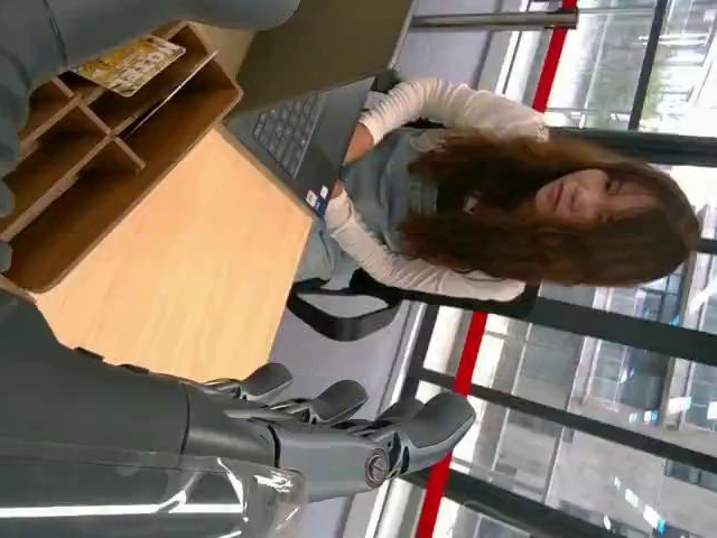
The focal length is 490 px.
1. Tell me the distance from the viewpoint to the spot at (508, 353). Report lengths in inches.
116.9
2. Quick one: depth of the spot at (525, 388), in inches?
113.6
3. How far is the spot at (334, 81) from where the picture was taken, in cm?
35.8
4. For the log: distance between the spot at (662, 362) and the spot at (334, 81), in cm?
290.8
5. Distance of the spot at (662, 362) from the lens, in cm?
265.8
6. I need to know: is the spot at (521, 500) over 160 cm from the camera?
Yep.
